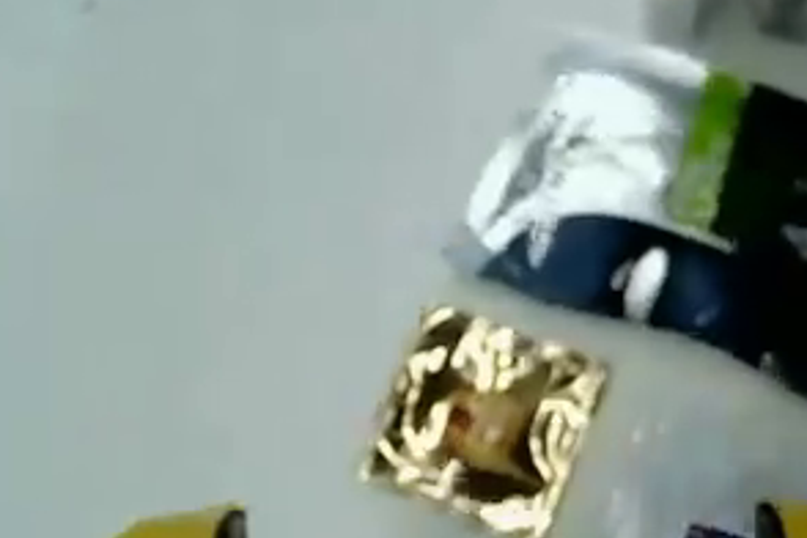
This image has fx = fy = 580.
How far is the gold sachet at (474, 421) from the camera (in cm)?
18.7
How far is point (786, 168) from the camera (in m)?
0.193
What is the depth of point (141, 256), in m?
0.222
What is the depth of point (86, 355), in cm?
20.7
